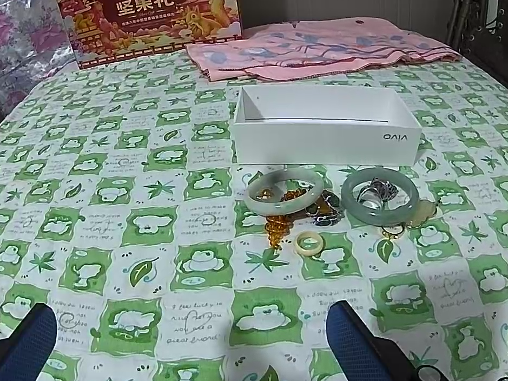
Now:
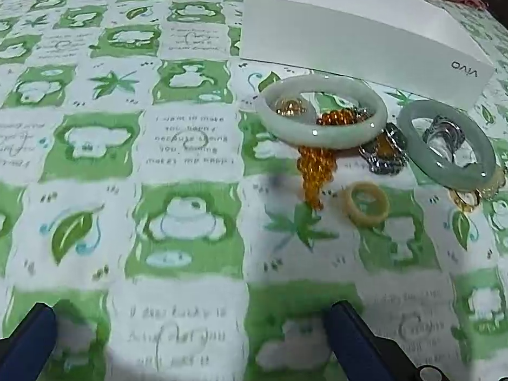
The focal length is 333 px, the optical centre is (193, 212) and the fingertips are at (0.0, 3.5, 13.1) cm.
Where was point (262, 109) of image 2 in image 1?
[246, 198]
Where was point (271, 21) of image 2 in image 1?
[257, 139]
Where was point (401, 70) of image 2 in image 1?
[353, 151]
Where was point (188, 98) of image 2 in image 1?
[204, 195]
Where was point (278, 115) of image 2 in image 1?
[255, 200]
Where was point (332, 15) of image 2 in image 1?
[301, 126]
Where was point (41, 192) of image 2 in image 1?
[121, 252]
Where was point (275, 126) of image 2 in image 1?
[253, 207]
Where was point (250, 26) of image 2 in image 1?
[243, 144]
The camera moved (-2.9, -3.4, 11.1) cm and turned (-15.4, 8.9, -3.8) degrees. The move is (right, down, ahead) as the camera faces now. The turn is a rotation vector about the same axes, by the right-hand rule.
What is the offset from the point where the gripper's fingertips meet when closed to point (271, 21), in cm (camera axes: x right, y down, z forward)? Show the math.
Match in image 1: (257, 139)
Lens distortion: too large to triangulate
Depth by eye ≈ 16.1 cm
Right of the camera ≈ 4.3 cm
Down from the camera ≈ -10.7 cm
From the fingertips = (right, down, depth) − fingertips = (4.3, -10.7, 16.1) − (0.0, 3.5, 13.1) = (4.3, -14.2, 3.0) cm
Between the fingers? no
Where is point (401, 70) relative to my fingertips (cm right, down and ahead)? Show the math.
Match in image 1: (353, 151)
Lens distortion: too large to triangulate
Depth by eye ≈ 17.1 cm
Right of the camera ≈ 13.5 cm
Down from the camera ≈ -9.2 cm
From the fingertips = (right, down, depth) − fingertips = (13.5, -9.2, 17.1) − (0.0, 3.5, 13.1) = (13.5, -12.7, 4.0) cm
Between the fingers? no
